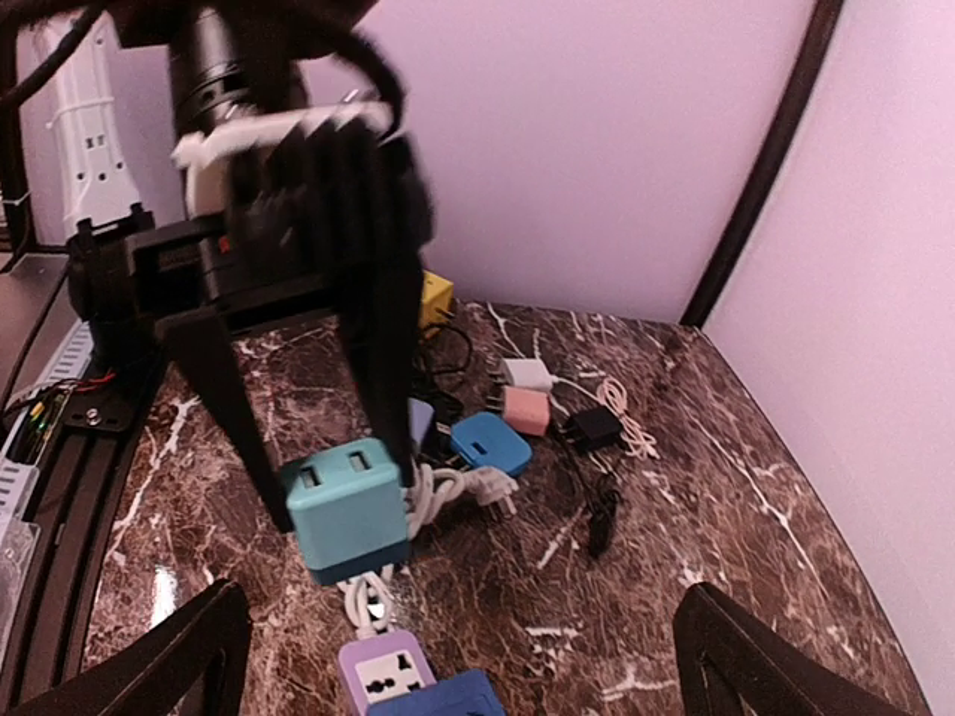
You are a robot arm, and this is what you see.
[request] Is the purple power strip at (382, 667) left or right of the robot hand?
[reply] left
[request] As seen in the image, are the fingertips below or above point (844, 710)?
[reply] above
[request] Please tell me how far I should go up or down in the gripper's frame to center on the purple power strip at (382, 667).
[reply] down 182 millimetres
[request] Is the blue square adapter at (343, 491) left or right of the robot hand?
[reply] left
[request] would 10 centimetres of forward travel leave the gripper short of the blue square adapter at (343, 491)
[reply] no
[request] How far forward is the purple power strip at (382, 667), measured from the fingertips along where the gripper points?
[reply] approx. 92 millimetres
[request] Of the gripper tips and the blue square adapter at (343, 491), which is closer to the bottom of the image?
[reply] the gripper tips
